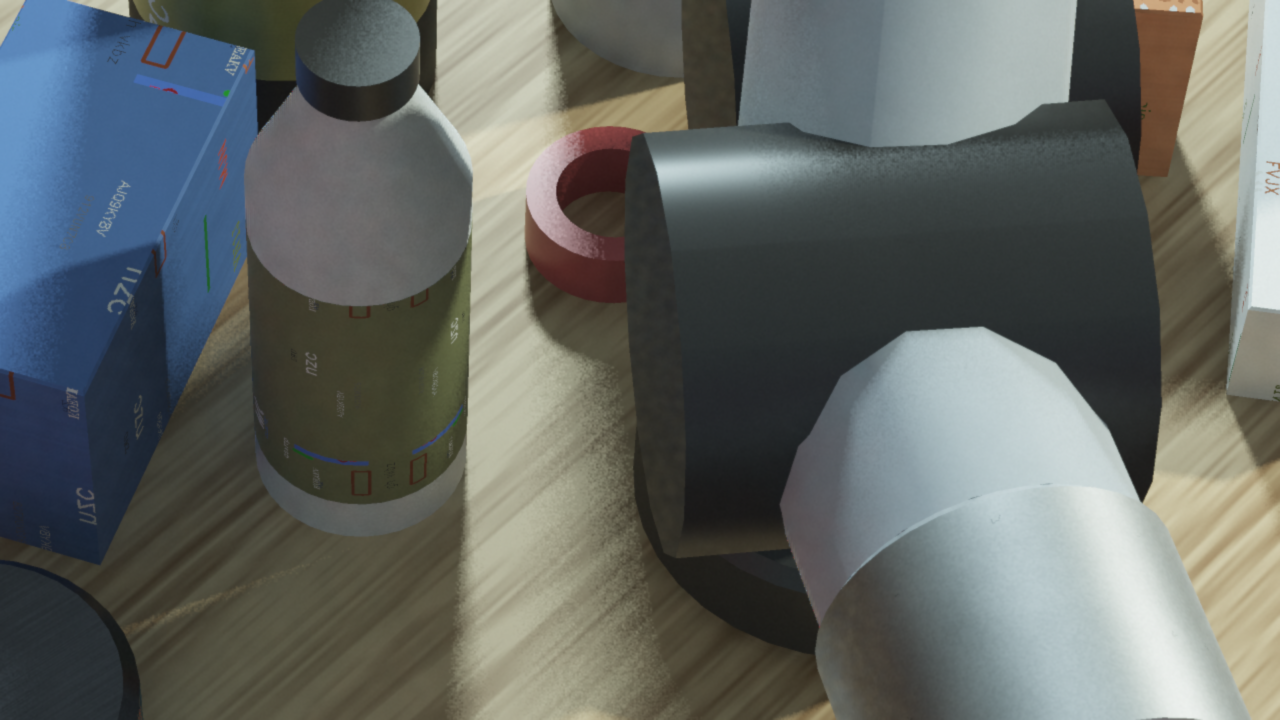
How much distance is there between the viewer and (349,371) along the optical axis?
1090mm

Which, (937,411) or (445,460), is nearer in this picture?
(937,411)

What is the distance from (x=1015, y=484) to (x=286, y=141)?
296 millimetres

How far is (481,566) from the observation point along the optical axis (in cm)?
114.4

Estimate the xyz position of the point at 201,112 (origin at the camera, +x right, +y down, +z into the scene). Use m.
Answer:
(-0.116, -0.065, 1.135)

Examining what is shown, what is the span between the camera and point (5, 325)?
1090mm

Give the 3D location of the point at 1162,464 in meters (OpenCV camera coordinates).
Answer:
(0.143, 0.029, 1.175)

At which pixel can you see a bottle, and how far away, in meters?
[359, 280], 1.060 meters

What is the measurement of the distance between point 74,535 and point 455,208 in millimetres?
148

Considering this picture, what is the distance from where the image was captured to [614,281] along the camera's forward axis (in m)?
1.192

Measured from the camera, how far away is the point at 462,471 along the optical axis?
3.809 feet

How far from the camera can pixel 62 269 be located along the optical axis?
110.1 centimetres

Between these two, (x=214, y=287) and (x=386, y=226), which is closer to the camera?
(x=386, y=226)

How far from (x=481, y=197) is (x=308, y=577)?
5.45 inches

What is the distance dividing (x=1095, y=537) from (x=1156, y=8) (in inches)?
15.90

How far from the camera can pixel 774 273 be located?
32.87 inches

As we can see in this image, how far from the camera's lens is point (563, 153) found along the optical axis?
47.53 inches

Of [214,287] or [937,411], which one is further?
[214,287]
